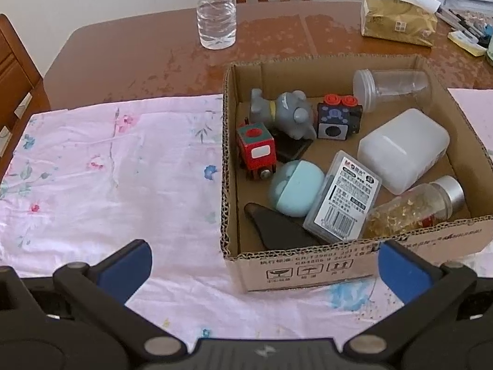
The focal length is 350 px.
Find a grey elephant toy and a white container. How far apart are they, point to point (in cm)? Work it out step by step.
Grey elephant toy: at (291, 115), depth: about 35.3 cm
White container: at (408, 144), depth: about 31.8 cm
Difference in the image plane: about 11.6 cm
Depth difference = 35.3 - 31.8 = 3.5 cm
Straight-line distance = sqrt(difference in the image plane^2 + depth difference^2) = sqrt(11.6^2 + 3.5^2) = 12.1 cm
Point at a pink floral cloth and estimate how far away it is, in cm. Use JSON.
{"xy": [96, 178], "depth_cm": 37.3}
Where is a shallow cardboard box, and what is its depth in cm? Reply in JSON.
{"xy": [257, 270], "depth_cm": 25.1}
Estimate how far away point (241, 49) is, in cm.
54.4
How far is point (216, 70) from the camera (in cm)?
50.8
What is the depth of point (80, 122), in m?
0.433
